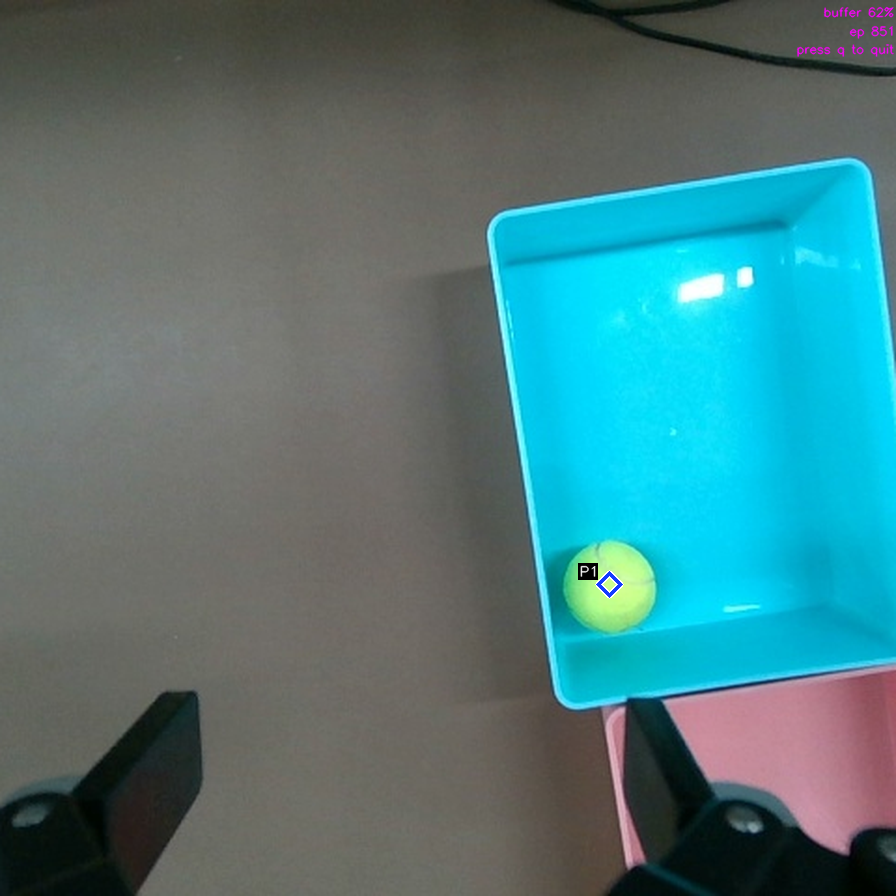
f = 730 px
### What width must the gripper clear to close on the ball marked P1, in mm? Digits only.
66

